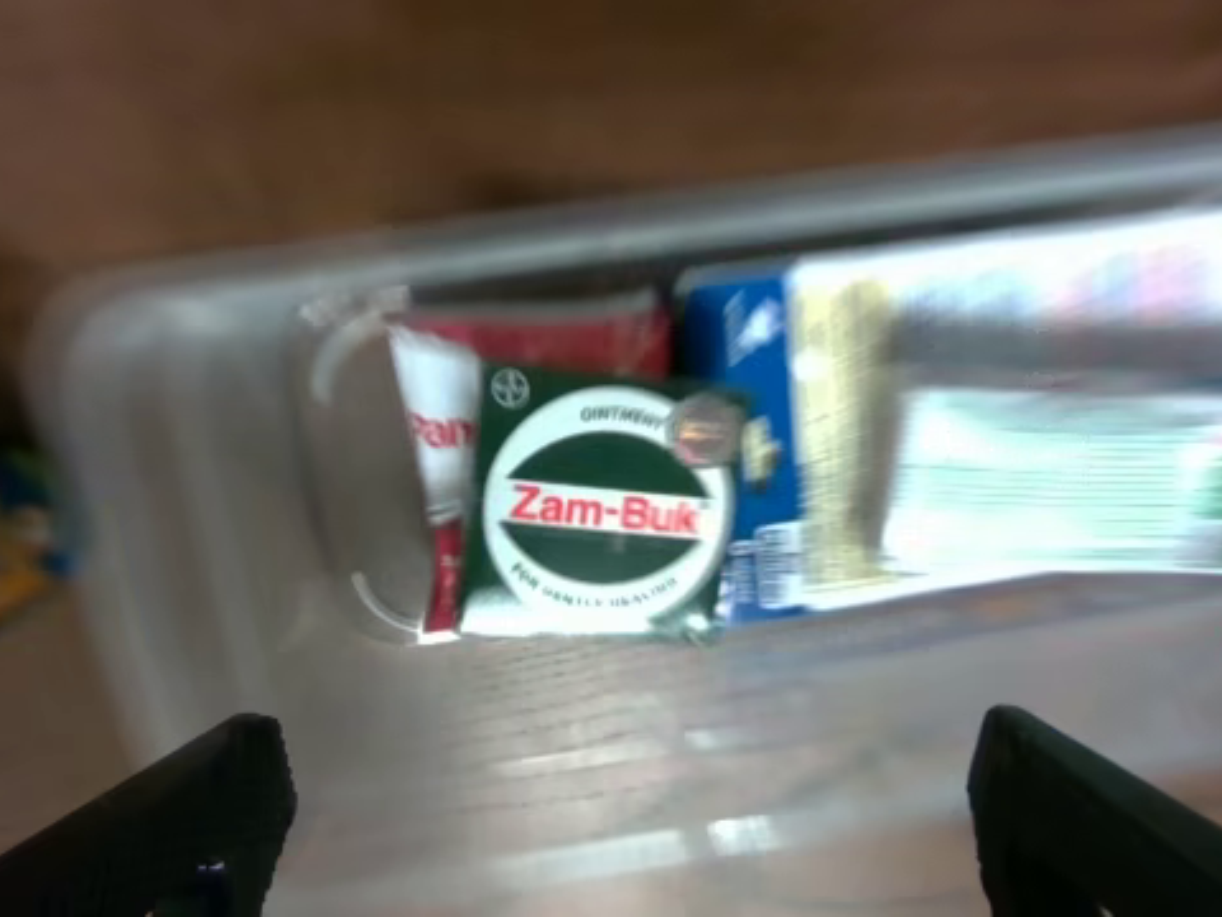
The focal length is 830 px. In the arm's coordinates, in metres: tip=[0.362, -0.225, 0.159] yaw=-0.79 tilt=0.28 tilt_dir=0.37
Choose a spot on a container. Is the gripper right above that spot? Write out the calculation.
Container: at (528, 773)
Going straight down, the gripper lands at: (558, 527)
Gap right in the image ≈ -0.007 m
Gap up in the image ≈ -0.108 m
Image right, in the arm's axes = (cos(yaw), sin(yaw)) = (cos(-0.79), sin(-0.79)) = (0.704, -0.710)
Image up, in the arm's axes = (-sin(yaw), cos(yaw)) = (0.710, 0.704)
Move = gap right × image right + gap up × image up = -0.007 × (0.704, -0.710) + (-0.108) × (0.710, 0.704) = (-0.082, -0.071) m
Goal = tip + move = (0.362, -0.225) + (-0.082, -0.071) = (0.280, -0.296) m
Length of the move = √((-0.082)² + (-0.071)²) = 0.108 m
Lined up (within 0.02 m)? 0.108 ≥ 0.02, so no
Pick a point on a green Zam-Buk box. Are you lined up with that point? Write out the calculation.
Green Zam-Buk box: at (607, 457)
Going straight down, the gripper lands at: (558, 527)
Gap right in the image ≈ 0.011 m
Gap up in the image ≈ 0.016 m
Image right, in the arm's axes = (cos(yaw), sin(yaw)) = (cos(-0.79), sin(-0.79)) = (0.704, -0.710)
Image up, in the arm's axes = (-sin(yaw), cos(yaw)) = (0.710, 0.704)
Move = gap right × image right + gap up × image up = 0.011 × (0.704, -0.710) + 0.016 × (0.710, 0.704) = (0.019, 0.003) m
Goal = tip + move = (0.362, -0.225) + (0.019, 0.003) = (0.381, -0.222) m
Length of the move = √(0.019² + 0.003²) = 0.019 m
Lined up (within 0.02 m)? 0.019 < 0.02, so yes
